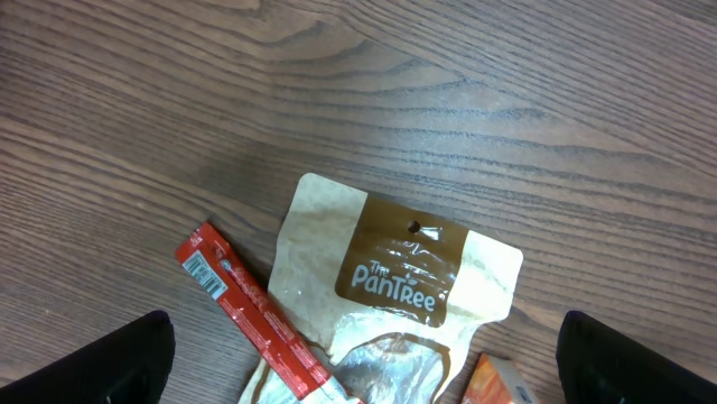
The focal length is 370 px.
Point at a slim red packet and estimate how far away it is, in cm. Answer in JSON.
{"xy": [207, 258], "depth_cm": 23.2}
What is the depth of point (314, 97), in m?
0.224
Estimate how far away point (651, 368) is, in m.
0.065
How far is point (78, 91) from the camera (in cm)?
22.2
